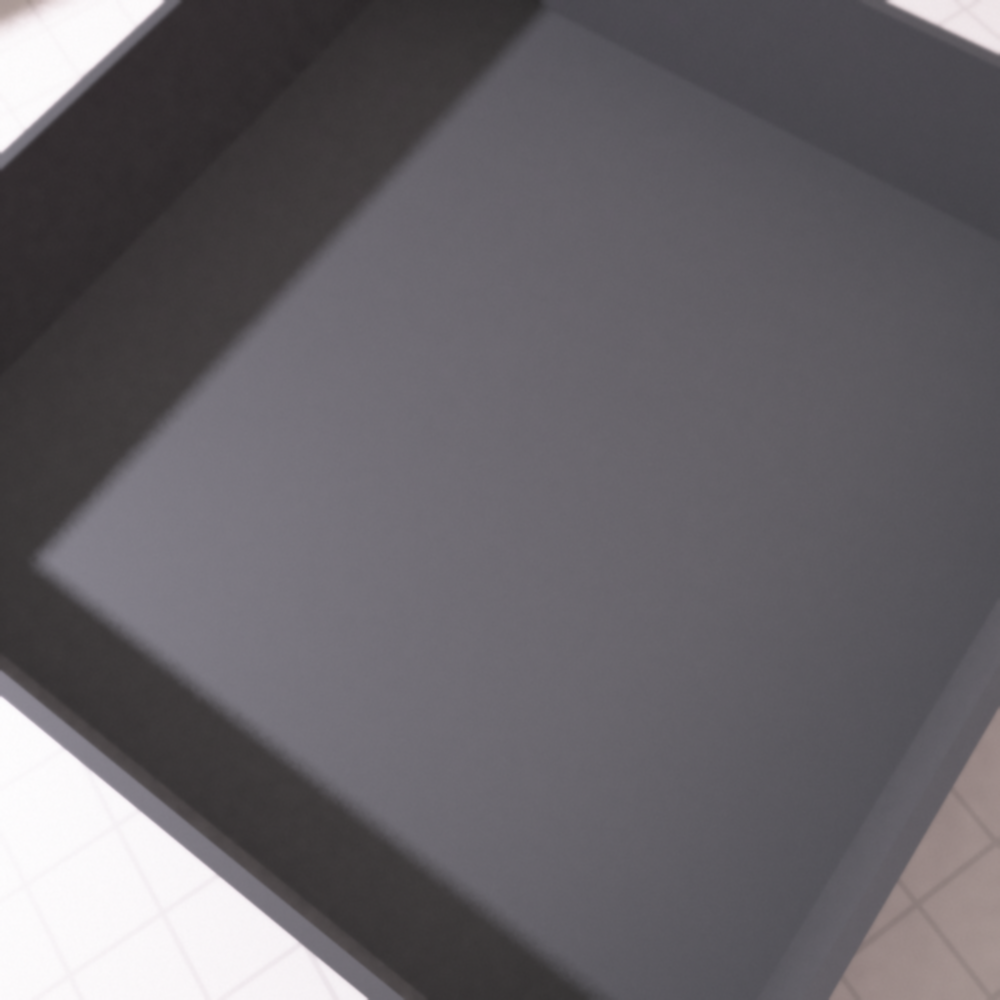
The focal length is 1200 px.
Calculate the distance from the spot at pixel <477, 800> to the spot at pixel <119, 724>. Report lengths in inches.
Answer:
2.9 in
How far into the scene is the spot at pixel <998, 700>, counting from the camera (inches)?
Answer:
7.5 in
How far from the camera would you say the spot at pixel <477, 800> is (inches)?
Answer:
9.2 in
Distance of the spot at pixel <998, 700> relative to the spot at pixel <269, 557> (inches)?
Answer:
5.7 in
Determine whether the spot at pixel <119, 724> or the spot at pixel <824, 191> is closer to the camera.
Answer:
The spot at pixel <119, 724>
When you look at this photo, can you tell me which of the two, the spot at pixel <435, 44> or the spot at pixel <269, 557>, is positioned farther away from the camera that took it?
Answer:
The spot at pixel <435, 44>
